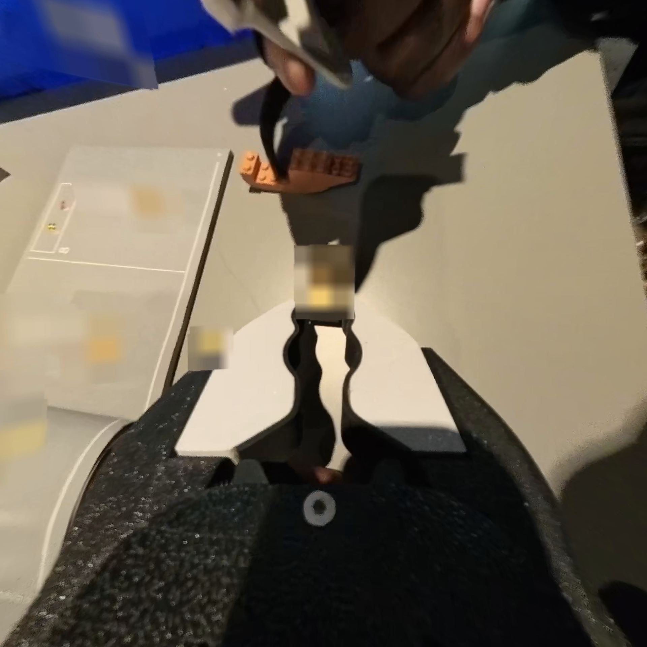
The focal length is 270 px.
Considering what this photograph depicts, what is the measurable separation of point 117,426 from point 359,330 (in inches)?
4.60

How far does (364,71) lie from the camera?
0.20 metres

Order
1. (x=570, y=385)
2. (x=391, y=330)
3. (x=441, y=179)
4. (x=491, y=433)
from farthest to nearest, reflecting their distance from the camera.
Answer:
(x=441, y=179)
(x=570, y=385)
(x=391, y=330)
(x=491, y=433)

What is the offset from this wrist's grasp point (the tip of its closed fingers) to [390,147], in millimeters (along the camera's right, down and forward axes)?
(45, -105, 37)

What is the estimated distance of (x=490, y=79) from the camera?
0.18 metres

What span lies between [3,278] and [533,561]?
11.57 inches

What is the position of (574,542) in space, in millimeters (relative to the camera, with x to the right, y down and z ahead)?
(106, 92, 115)

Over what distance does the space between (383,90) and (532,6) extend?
128 mm

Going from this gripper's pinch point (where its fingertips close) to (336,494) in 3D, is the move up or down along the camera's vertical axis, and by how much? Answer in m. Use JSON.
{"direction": "down", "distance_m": 0.043}

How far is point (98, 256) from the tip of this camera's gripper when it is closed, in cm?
15.2

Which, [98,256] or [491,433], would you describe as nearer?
[491,433]

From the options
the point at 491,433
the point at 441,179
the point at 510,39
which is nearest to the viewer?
the point at 491,433

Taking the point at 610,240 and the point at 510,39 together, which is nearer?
the point at 610,240

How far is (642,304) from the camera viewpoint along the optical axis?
13.7 centimetres

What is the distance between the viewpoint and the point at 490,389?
0.440ft

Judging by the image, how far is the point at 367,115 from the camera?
0.618 ft

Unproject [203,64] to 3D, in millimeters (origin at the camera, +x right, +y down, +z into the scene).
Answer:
(-98, -211, 221)

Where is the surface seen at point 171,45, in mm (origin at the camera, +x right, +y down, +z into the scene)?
(-123, -225, 219)

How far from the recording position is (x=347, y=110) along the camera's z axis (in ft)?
0.63

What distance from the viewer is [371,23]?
111mm

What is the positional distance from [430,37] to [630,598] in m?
0.25

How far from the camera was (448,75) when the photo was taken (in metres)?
0.14

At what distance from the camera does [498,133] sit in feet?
0.57

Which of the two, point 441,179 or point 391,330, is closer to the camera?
point 391,330

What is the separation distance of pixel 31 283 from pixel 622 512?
33.8cm

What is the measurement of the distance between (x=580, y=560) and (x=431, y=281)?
0.14 metres

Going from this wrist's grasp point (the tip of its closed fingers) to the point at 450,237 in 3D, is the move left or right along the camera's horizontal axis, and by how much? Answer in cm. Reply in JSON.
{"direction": "right", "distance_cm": 7.5}
